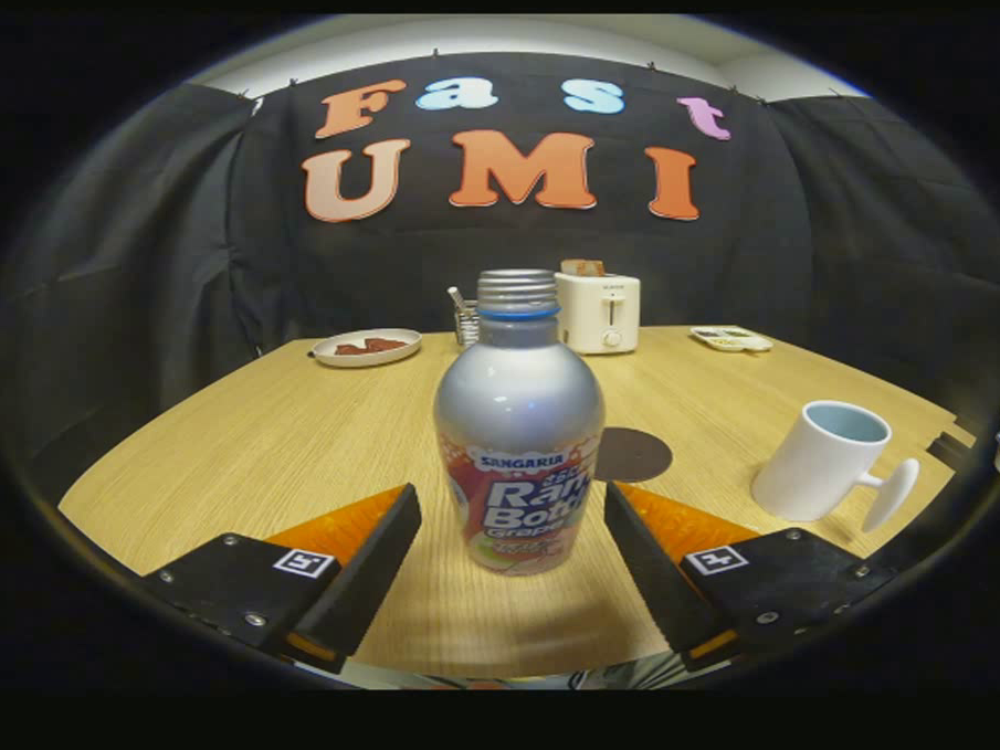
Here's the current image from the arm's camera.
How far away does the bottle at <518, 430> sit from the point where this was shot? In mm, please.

Roughly 110 mm.

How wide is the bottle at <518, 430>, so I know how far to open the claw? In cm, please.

Roughly 5.7 cm.

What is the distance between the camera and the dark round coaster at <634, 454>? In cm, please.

Roughly 24.3 cm.

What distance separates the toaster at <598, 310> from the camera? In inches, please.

Roughly 20.4 in.

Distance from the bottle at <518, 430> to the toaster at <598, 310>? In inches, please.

Roughly 17.7 in.

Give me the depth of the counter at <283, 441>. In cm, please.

Roughly 28.4 cm.

